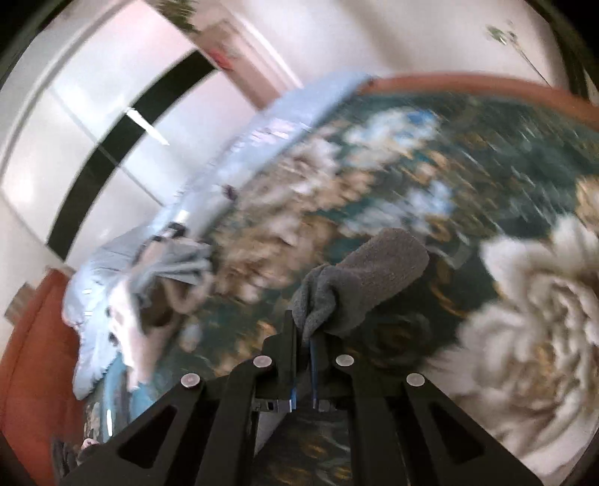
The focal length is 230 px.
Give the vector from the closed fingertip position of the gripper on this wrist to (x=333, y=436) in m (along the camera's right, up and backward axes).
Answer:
(0.026, -0.104, -0.007)

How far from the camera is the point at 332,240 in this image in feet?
0.894

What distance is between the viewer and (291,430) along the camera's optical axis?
156 millimetres

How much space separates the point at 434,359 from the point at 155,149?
1.877 meters

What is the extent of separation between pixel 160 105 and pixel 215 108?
1.426 feet

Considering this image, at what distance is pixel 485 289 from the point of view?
0.130 meters

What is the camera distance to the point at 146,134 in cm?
123.7

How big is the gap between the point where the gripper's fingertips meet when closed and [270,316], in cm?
13.9

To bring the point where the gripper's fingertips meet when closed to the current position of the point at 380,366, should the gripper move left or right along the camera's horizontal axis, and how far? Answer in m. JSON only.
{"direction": "right", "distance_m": 0.062}

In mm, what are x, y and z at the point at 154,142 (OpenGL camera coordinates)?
(-1060, 837, -1303)

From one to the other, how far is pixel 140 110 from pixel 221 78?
0.650 meters

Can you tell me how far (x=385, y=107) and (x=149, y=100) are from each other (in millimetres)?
1666

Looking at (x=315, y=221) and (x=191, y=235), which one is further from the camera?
(x=191, y=235)

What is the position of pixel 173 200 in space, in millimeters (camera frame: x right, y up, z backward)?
(-745, 328, -1197)

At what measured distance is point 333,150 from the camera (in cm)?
42.2

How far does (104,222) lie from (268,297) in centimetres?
189.1

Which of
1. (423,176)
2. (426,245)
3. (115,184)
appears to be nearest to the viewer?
(426,245)

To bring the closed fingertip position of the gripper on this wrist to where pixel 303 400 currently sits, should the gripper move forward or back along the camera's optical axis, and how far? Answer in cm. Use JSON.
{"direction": "forward", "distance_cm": 4.0}

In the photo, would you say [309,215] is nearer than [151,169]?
Yes

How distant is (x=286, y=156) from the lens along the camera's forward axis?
54.7cm

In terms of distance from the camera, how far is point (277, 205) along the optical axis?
417 mm

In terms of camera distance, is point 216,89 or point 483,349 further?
point 216,89

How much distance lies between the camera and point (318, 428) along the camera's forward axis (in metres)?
0.146

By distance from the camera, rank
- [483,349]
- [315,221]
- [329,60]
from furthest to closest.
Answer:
[329,60] → [315,221] → [483,349]

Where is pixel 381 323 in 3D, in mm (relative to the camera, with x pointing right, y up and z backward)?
(69, -56, -176)

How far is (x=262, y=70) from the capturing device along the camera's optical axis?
2.478m

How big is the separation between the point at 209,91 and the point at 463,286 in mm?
1871
